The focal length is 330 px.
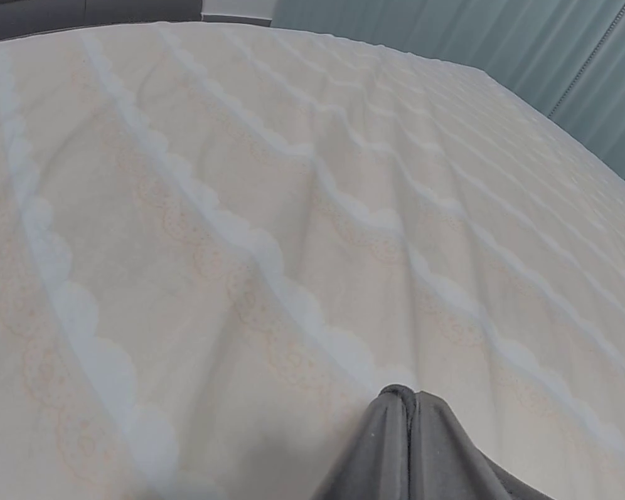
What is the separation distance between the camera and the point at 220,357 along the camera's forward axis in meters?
0.120

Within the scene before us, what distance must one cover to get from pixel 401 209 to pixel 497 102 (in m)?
0.596

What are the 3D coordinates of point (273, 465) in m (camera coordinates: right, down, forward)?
(-0.016, 0.070, 0.099)

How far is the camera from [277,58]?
343mm

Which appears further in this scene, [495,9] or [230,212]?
[495,9]

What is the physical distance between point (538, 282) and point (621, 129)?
4.064 ft

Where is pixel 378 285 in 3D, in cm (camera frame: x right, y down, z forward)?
(3.2, 1.8, 16.0)

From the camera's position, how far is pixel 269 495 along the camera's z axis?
93 millimetres

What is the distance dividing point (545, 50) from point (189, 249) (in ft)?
4.647

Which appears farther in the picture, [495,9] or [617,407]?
[495,9]

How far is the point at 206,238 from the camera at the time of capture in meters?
0.156

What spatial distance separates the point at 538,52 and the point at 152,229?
1.422 metres

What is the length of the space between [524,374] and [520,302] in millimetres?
55

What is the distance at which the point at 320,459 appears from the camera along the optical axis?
0.103m

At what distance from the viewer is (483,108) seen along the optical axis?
1.636 ft

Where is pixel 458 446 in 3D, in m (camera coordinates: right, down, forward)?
(0.031, 0.047, 0.064)

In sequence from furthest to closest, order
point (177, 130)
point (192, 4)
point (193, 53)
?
point (192, 4)
point (193, 53)
point (177, 130)

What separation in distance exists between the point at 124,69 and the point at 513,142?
0.495 meters

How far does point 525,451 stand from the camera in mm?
114

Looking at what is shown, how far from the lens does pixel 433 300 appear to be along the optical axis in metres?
0.162

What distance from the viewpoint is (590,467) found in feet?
0.355

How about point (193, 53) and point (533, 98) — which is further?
point (533, 98)

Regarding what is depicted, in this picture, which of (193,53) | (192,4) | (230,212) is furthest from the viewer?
(192,4)
